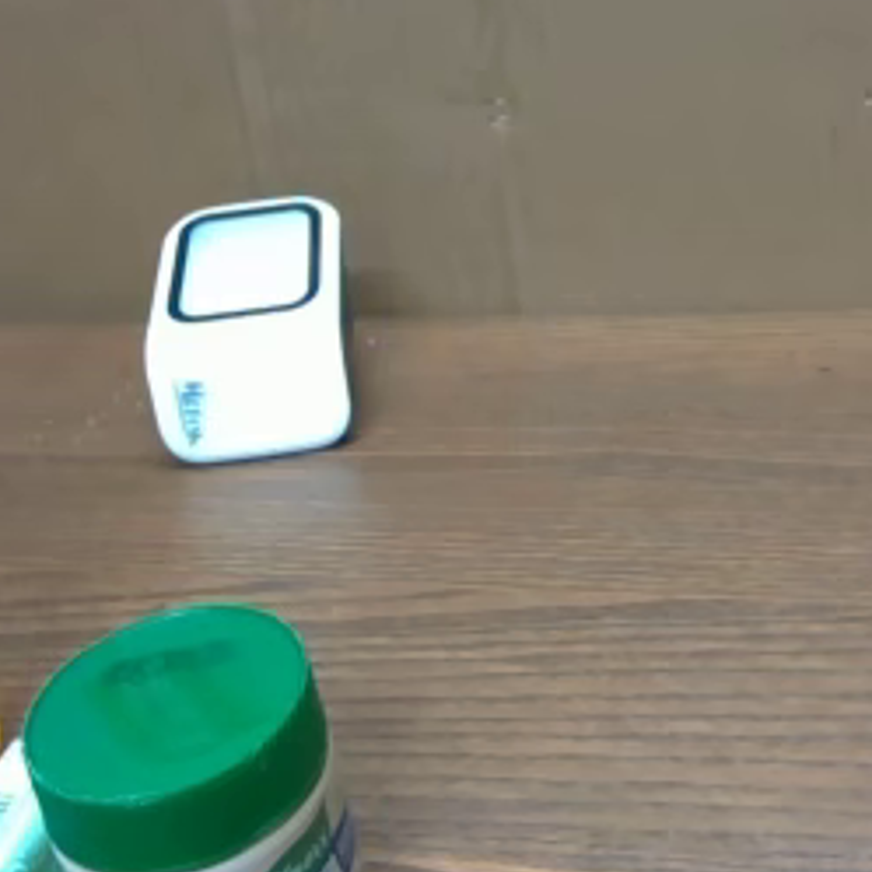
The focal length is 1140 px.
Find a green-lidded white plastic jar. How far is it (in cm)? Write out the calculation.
Pixel: (180, 737)
Endpoints: (58, 852), (335, 776)
Size in the image = √((335 - 58)² + (852 - 776)²) = 287 px
Physical size ≈ 6.1 cm
Distance = focal length · physical size / size in the image = 1140 · 6.1 / 287 = 24.2 cm
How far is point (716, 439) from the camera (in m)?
0.509
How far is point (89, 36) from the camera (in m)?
0.642
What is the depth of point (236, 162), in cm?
65.7
